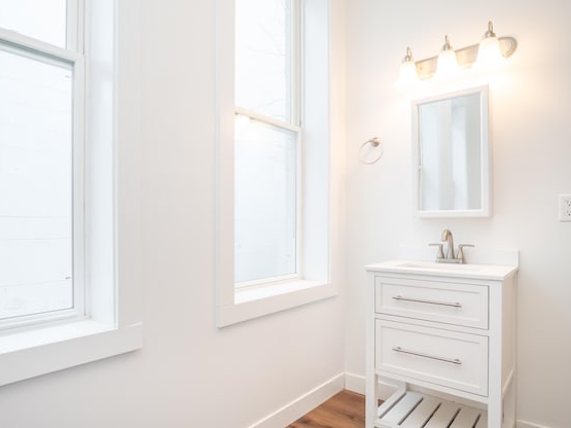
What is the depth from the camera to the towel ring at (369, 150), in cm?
221.7
